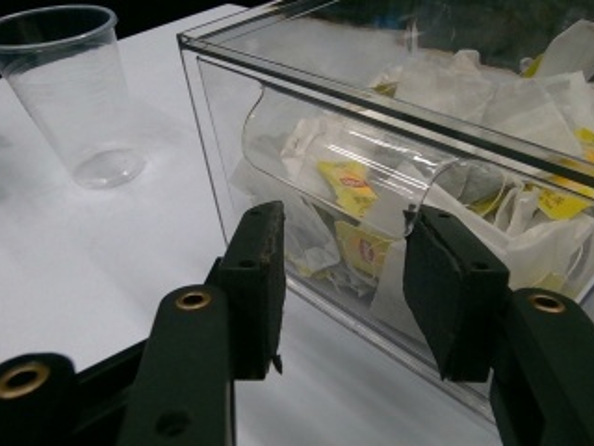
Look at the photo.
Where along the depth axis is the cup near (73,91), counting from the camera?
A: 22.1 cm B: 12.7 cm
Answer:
A
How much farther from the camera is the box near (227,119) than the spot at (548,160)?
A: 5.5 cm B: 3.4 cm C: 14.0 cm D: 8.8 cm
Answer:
D
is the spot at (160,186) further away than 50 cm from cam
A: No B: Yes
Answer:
A
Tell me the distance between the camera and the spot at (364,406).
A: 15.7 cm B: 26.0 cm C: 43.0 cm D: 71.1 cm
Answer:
A
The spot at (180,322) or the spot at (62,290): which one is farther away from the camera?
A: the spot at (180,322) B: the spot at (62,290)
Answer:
B
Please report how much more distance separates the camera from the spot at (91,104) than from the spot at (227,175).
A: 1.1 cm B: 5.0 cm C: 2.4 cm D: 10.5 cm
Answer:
B
